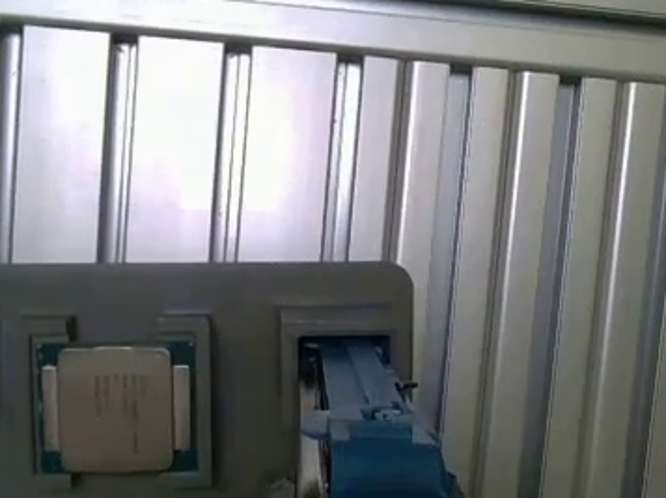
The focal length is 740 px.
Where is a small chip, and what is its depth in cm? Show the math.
Pixel: (111, 388)
Endpoints: (114, 347), (114, 472)
Size in the image = 472 − 347 = 125 px
True size ≈ 4.2 cm
Depth = focal length × true size ÷ size in the image = 740 × 4.2 ÷ 125 = 24.9 cm
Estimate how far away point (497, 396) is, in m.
0.266
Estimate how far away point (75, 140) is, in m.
0.251
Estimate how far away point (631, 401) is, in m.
0.271
